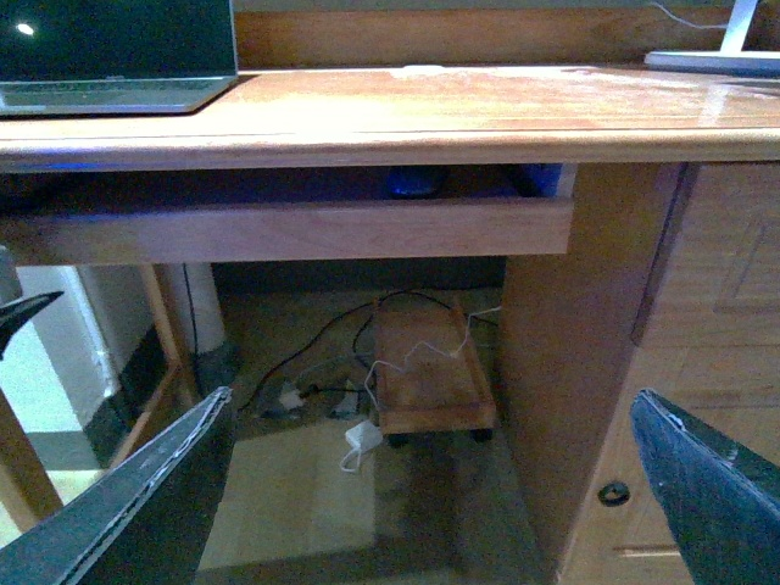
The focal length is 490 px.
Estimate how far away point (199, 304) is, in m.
1.20
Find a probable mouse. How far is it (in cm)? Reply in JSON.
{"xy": [414, 182], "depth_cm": 40.6}
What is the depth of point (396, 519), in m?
0.95
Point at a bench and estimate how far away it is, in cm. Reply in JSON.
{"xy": [489, 115], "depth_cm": 43.1}
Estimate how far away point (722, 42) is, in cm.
76.0
